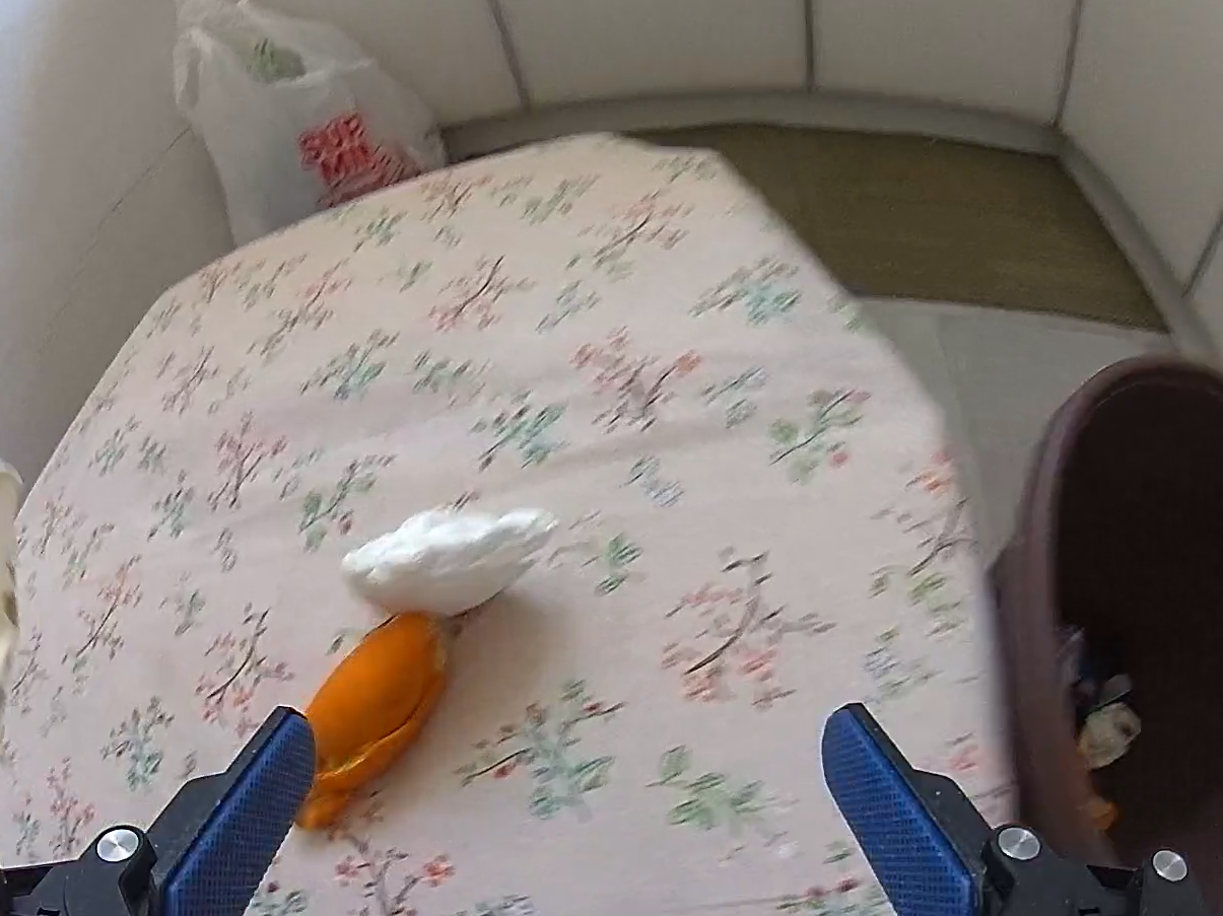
1. How wide should I open the fingers to get around the crumpled white tissue at (451, 558) (cm)? Roughly is fine.
4
2. How far does the camera sit from the orange peel at (380, 701) (cm)? Roughly is fine.
20
3. What's the physical length of the crumpled white tissue at (451, 558) (cm)? Roughly is fine.
7
4. What is the depth value of the floral cloth at (572, 365) (cm)? Roughly is fine.
27
